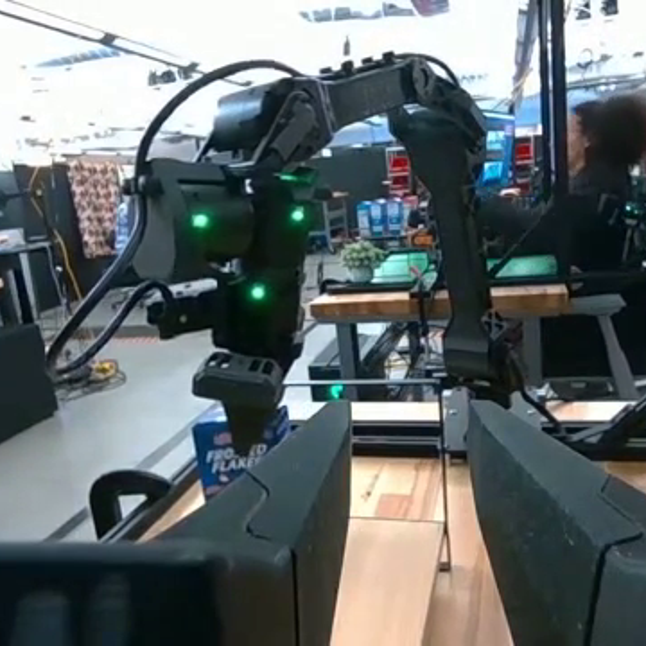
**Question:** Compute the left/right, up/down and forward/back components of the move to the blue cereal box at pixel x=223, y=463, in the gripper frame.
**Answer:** left by 0.133m, down by 0.225m, forward by 0.332m

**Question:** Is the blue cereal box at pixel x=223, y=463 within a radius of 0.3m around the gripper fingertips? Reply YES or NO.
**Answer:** NO

